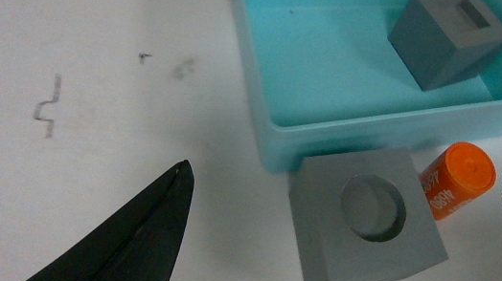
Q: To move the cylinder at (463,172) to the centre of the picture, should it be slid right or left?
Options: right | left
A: left
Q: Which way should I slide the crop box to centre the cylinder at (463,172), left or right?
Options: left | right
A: right
